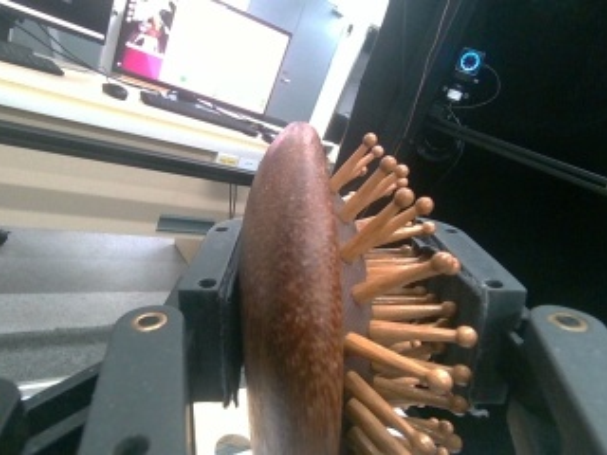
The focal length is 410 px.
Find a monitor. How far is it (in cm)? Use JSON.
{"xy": [200, 50], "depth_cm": 153.0}
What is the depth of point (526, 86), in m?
1.197
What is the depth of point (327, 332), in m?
0.070
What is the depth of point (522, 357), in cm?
7.4
